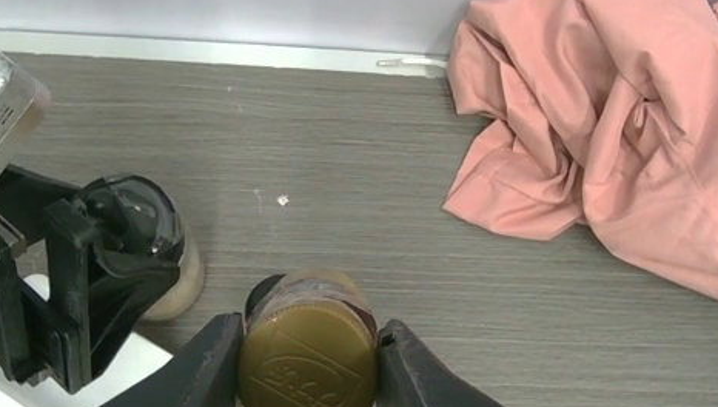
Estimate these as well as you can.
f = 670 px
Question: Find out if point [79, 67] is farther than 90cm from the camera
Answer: no

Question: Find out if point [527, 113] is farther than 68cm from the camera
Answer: no

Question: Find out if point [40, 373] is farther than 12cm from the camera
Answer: yes

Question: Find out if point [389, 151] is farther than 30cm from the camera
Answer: yes

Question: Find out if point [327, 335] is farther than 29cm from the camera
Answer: no

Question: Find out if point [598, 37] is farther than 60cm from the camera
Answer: no

